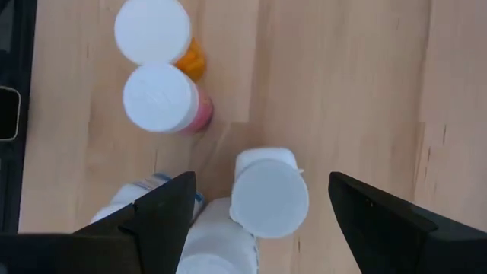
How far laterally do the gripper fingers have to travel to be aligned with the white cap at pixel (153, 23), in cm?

Left: 6.3 centimetres

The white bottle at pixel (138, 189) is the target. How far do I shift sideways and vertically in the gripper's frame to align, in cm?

Left: 7.5 centimetres / down: 2.7 centimetres

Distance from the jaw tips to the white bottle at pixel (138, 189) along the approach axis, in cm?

3.6 centimetres

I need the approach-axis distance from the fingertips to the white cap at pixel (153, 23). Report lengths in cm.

6.3 centimetres

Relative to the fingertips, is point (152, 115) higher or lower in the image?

Higher

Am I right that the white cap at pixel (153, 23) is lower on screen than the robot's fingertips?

No

